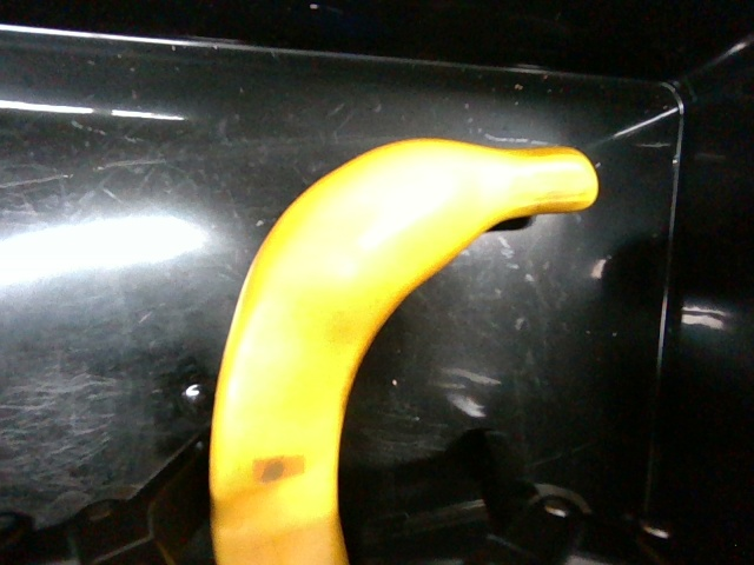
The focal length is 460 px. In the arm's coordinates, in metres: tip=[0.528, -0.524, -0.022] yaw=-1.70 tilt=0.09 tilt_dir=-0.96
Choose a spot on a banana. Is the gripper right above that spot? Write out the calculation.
Banana: pixel (342, 306)
Where the gripper would land: (352, 460)
Gap right in the image: about -0.002 m
Gap up in the image: about 0.060 m
Image right, in the arm's axes = (cos(yaw), sin(yaw)) = (cos(-1.70), sin(-1.70)) = (-0.129, -0.992)
Image up, in the arm's axes = (-sin(yaw), cos(yaw)) = (0.992, -0.129)
Move = gap right * image right + gap up * image up = -0.002 * (-0.129, -0.992) + 0.060 * (0.992, -0.129) = (0.060, -0.006) m
Goal = tip + move = (0.528, -0.524) + (0.060, -0.006) = (0.588, -0.530) m
Distance to move = sqrt(0.060^2 + (-0.006)^2) = 0.060 m
Lined up (within 0.02 m)? 0.060 >= 0.02, so no
